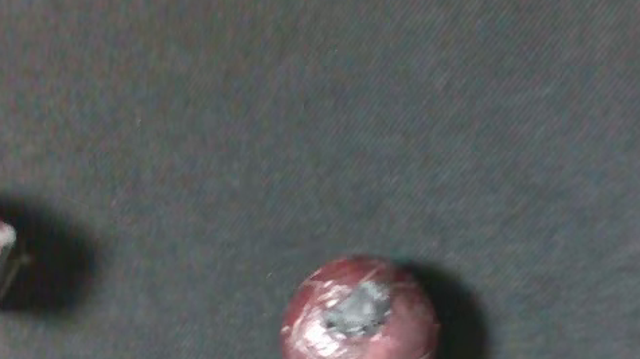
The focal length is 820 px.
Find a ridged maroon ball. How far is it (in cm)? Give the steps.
Pixel: (358, 332)
Opposite edges: (286, 316), (434, 349)
Size in the image = √((434 − 286)² + (349 − 316)²) = 152 px
Actual size ≈ 5.6 cm
Distance = focal length × actual size ÷ size in the image = 820 × 5.6 ÷ 152 = 30.2 cm
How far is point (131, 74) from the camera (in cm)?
34.8
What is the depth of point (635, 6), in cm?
32.5
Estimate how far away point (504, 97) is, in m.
0.332
